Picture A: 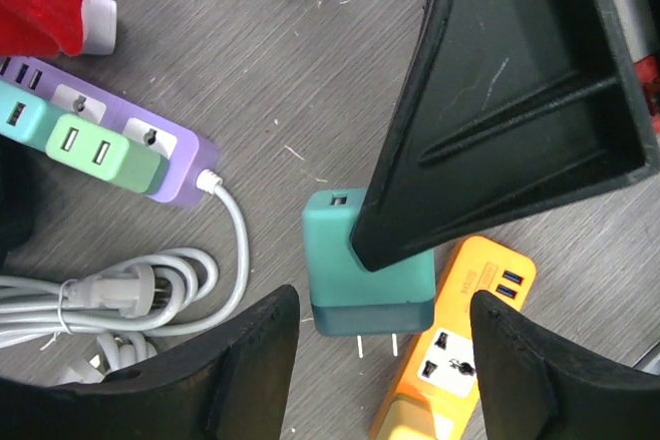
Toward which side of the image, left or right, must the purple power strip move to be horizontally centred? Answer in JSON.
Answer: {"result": "right"}
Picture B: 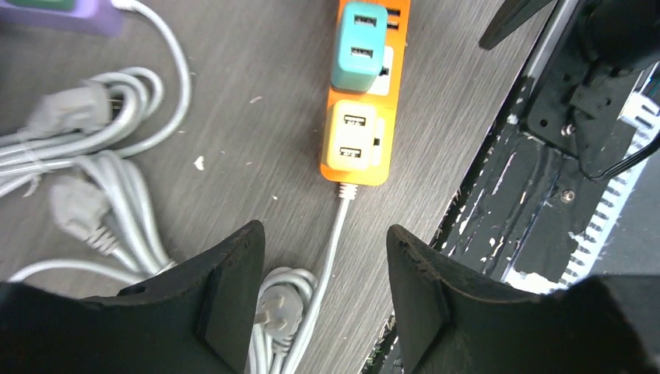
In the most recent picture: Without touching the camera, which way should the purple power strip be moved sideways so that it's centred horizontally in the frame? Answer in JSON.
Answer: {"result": "right"}
